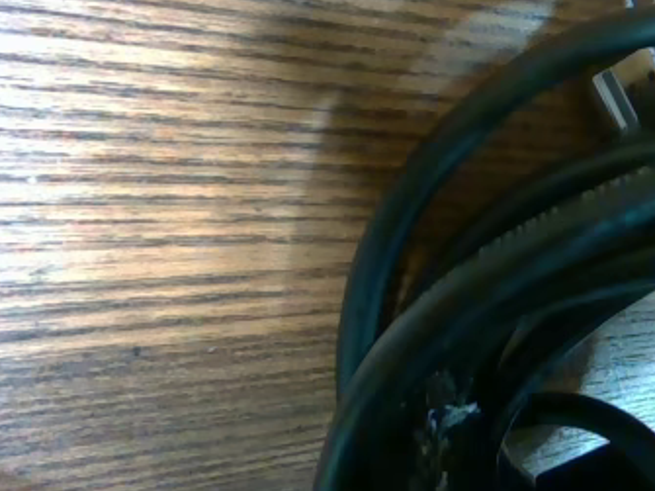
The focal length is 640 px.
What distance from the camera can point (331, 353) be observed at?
0.10 meters

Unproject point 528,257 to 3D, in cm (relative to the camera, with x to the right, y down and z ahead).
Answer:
(2.2, 0.1, 6.6)

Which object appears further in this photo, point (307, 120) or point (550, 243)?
point (307, 120)

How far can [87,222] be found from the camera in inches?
3.29

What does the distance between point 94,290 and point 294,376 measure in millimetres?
32

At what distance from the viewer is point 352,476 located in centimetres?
7.8

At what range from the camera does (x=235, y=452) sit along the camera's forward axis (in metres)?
0.10

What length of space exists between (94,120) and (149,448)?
0.05m

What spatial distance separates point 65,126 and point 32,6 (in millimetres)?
13

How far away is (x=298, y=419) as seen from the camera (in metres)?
0.10

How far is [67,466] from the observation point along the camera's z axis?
9.6cm

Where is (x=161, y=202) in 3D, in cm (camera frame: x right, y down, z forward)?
(-2.1, -0.6, 8.5)

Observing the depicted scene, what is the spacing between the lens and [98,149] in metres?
0.08

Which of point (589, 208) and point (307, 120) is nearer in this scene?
point (589, 208)

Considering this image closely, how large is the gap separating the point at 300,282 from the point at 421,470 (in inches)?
1.33

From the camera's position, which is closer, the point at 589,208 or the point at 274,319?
the point at 589,208

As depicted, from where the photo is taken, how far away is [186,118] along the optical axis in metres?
0.08

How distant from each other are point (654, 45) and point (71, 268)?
3.14 inches

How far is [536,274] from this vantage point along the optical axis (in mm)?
66

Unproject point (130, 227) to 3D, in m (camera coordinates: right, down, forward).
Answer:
(-0.024, -0.002, 0.085)
